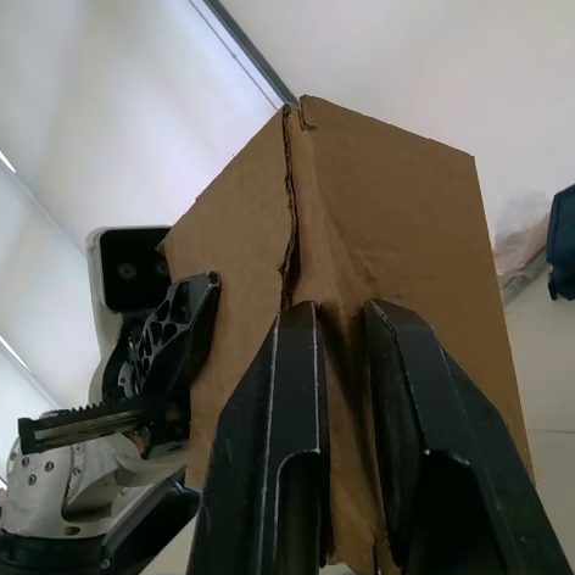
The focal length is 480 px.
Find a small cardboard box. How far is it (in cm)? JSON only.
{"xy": [340, 210], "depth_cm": 10.6}
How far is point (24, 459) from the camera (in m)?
0.262
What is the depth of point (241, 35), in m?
1.024
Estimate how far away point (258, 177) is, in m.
0.122
